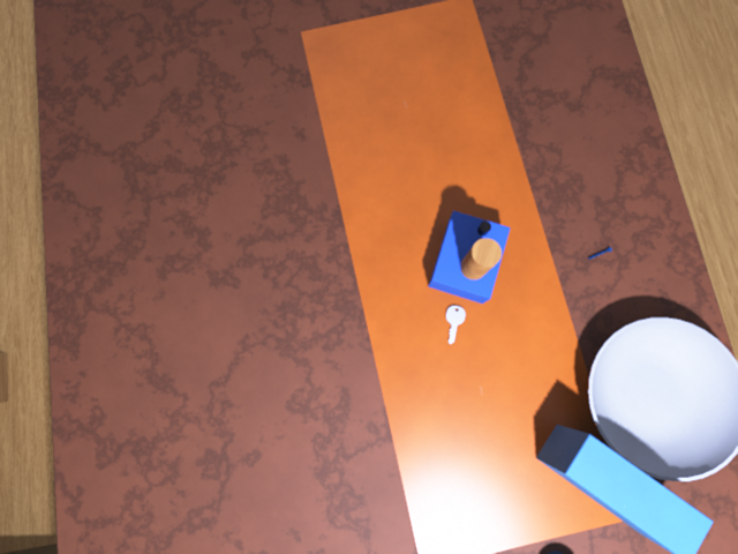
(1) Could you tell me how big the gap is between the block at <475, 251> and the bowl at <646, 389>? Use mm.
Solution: 116 mm
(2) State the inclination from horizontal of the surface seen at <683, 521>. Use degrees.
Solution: 0 degrees
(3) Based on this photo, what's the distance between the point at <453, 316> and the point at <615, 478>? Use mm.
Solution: 208 mm
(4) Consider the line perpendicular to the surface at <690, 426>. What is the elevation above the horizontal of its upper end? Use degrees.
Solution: 60 degrees
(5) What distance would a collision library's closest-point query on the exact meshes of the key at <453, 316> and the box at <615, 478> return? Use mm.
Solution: 135 mm
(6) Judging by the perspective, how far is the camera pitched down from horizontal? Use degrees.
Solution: 79 degrees
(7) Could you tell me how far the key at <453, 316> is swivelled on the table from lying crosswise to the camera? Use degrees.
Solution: 77 degrees
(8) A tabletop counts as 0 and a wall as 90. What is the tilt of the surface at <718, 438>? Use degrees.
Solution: 54 degrees
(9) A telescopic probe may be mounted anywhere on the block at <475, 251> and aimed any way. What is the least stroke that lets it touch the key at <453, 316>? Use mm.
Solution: 11 mm
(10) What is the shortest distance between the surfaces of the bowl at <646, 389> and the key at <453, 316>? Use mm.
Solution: 133 mm
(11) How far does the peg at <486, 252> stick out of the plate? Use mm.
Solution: 63 mm
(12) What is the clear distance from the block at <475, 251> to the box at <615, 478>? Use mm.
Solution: 145 mm
